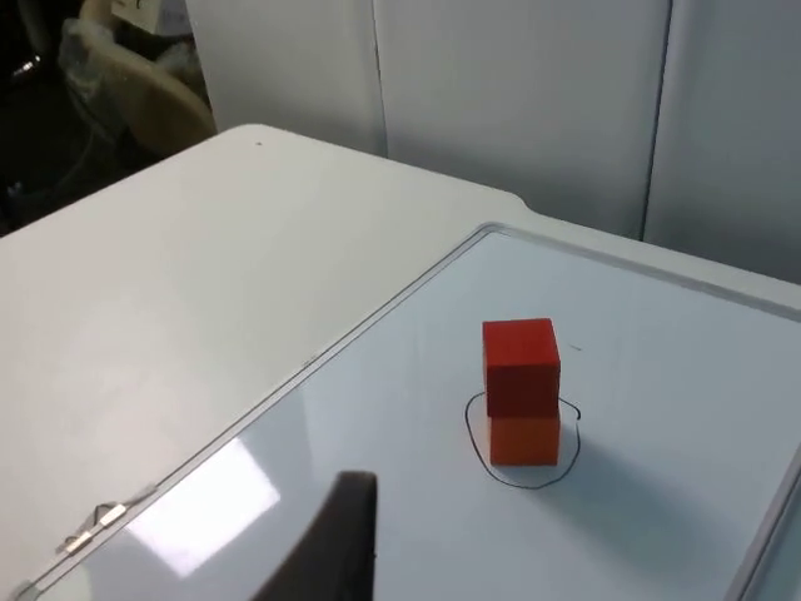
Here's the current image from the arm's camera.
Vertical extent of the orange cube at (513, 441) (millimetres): 46
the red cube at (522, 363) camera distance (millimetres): 507
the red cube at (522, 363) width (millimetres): 49
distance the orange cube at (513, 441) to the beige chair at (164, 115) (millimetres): 1645
